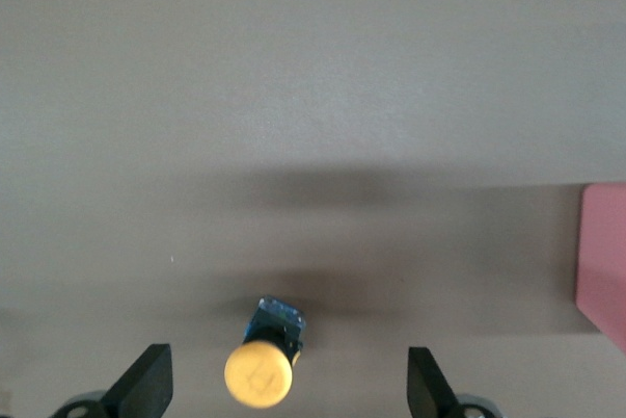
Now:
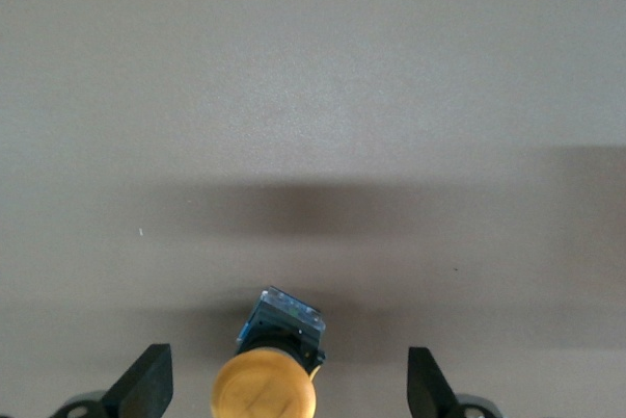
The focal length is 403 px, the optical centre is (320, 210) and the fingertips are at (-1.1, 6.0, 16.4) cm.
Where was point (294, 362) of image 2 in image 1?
[279, 351]
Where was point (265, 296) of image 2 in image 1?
[262, 304]
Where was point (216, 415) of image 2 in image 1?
[228, 384]
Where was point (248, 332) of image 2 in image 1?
[249, 329]
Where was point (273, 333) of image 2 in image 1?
[266, 330]
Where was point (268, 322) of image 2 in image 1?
[263, 323]
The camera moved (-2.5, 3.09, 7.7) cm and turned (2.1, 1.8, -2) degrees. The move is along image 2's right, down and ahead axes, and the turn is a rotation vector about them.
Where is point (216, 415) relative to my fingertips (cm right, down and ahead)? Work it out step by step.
Match in image 1: (228, 384)
Lens distortion: small, but the parallax is too slight for a reliable depth
Depth ≈ 14.5 cm
Right of the camera = (x - centre x) · depth / focal length = (216 - 320) · 14.5 / 403 = -3.7 cm
Down from the camera = (y - centre y) · depth / focal length = (415 - 210) · 14.5 / 403 = 7.4 cm
Offset = (right, down, depth) - fingertips = (-3.7, 7.4, 14.5) - (-1.1, 6.0, 16.4) = (-2.6, 1.4, -1.9) cm
Would closing now pinch that exact spot? maybe
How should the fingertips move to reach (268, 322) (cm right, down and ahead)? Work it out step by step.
Match in image 1: (263, 323)
Lens distortion: small
Corrected for the turn = (263, 323) rotated by (-2.1, -1.8, 2) degrees = (245, 337)
Disparity in x = 245 - 268 = -23 px
Pixels from centre = 245 - 320 = -75 px
Depth = (focal length · move right - pixels from centre · move ahead) / disparity = (403 · (-2.5) - (-75) · 7.7) / (-23) = (-1007.5 - (-577.5)) / (-23) = -430 / (-23) = 18.7 cm
Right of the camera = (x - centre x) · depth / focal length = (268 - 320) · 18.7 / 403 = -2.4 cm
Down from the camera = (y - centre y) · depth / focal length = (322 - 210) · 18.7 / 403 = 5.2 cm
Offset = (right, down, depth) - fingertips = (-2.4, 5.2, 18.7) - (-1.1, 6.0, 16.4) = (-1.3, -0.8, 2.3) cm
Would closing now pinch that exact spot? no
